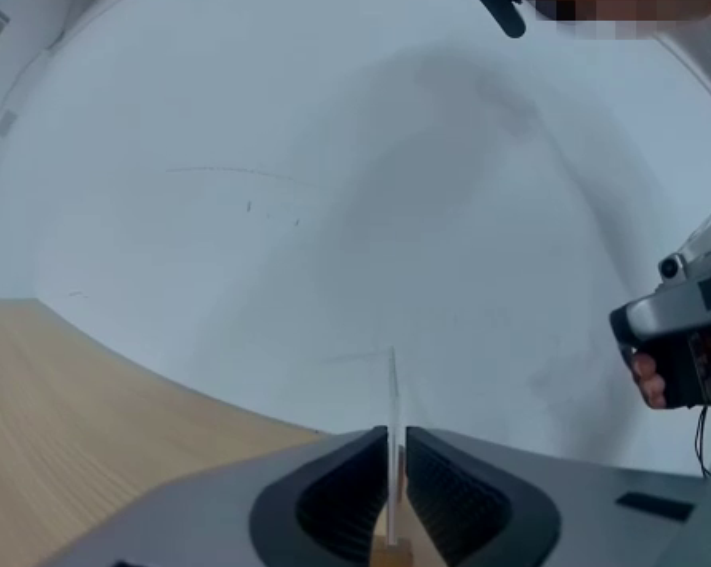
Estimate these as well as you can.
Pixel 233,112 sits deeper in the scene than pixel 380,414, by 1.9 inches.
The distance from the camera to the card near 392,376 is 10.5 inches.
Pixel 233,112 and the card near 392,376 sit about 17.2 inches from each other.
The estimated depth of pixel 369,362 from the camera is 10.7 inches.
